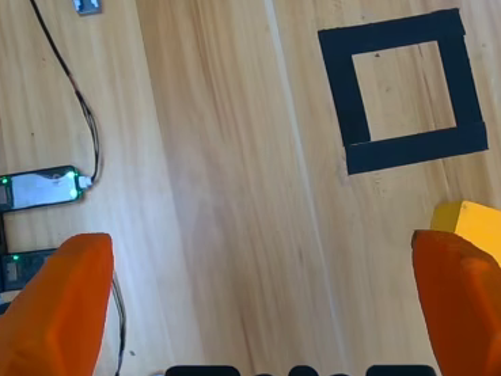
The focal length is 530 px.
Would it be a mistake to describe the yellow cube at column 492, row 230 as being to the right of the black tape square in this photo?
no

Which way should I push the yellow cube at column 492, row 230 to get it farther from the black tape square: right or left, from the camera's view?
right

